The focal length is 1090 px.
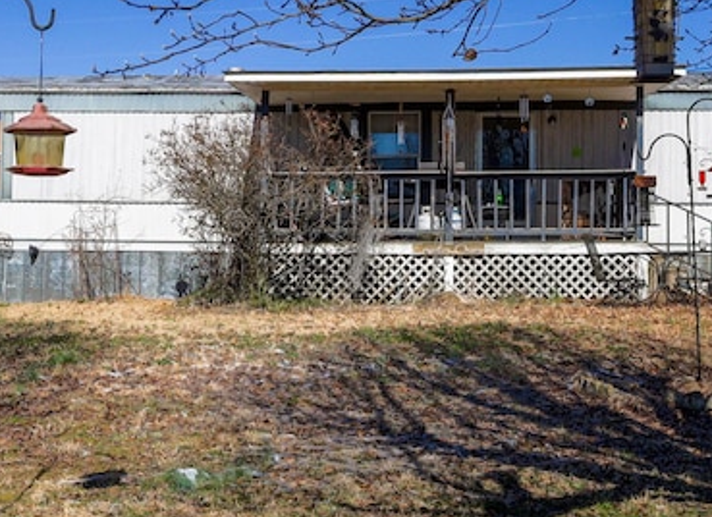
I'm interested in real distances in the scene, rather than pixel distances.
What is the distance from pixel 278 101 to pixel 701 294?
7.08 meters

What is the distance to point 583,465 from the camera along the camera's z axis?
6971mm

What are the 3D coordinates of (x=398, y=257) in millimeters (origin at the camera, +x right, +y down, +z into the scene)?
(595, -17, 15353)

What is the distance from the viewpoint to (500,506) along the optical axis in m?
6.06

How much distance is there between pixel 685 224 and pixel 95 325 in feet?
31.7

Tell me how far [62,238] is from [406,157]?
5722mm

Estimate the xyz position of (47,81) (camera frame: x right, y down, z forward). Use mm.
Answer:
(-5241, -2996, 18282)

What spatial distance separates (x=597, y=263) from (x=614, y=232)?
56 cm

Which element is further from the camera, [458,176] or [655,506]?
[458,176]

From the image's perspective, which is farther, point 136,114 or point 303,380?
point 136,114

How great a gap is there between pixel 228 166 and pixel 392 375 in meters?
5.24

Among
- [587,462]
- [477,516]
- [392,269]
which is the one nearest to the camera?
[477,516]

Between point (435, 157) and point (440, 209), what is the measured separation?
151cm

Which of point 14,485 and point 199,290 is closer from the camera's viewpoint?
point 14,485

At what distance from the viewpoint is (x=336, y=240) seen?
14814mm

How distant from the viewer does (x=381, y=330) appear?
38.9 ft

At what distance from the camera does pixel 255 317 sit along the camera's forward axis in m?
13.2

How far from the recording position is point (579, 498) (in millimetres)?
6201

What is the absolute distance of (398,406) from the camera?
8.78 metres

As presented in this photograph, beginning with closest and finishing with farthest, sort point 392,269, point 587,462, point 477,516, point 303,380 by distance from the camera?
point 477,516 < point 587,462 < point 303,380 < point 392,269

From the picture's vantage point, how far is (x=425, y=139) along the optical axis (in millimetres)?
17746

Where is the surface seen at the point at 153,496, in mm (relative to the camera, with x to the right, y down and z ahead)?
(-1131, 1327, 6120)

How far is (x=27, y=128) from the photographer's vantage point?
6976mm
